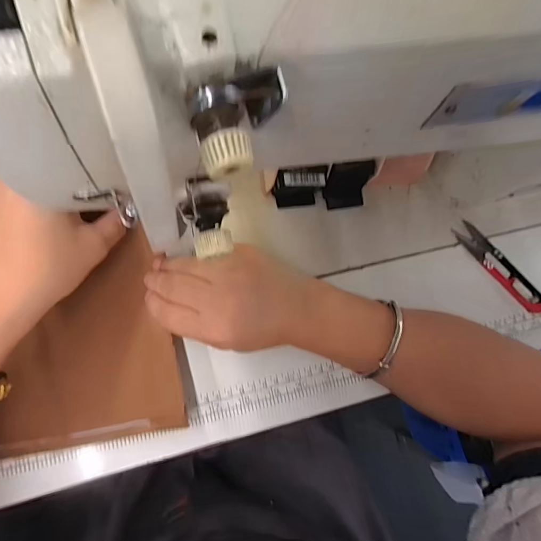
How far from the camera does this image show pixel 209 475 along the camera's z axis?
1.485 feet

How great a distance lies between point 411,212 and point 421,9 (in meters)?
0.26

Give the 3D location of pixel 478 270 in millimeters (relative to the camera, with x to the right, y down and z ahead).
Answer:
(189, 1, 362)

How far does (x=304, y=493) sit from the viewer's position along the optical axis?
0.44 meters

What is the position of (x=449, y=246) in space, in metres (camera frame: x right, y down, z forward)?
(0.164, -0.021, 0.363)

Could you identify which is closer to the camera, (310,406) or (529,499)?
(529,499)

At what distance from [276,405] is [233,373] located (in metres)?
0.04

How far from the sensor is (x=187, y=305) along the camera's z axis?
0.24 m

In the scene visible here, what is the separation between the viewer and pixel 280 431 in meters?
0.46

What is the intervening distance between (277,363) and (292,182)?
0.15 meters

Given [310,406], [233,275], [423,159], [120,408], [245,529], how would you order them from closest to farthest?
[233,275] → [120,408] → [310,406] → [423,159] → [245,529]

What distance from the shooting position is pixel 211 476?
17.72 inches

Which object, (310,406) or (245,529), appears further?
(245,529)

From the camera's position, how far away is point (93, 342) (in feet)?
0.91

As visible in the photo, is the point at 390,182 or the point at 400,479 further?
the point at 400,479

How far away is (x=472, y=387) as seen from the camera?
292 mm

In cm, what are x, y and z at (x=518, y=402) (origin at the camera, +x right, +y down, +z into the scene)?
(17.7, 9.6, 28.4)

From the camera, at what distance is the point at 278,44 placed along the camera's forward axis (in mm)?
107

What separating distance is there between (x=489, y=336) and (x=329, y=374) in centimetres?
12.8

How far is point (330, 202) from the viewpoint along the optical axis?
34.0 centimetres

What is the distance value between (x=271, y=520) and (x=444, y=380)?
0.25 m

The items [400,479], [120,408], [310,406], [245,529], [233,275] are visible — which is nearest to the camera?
[233,275]

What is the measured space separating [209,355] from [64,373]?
0.382 feet
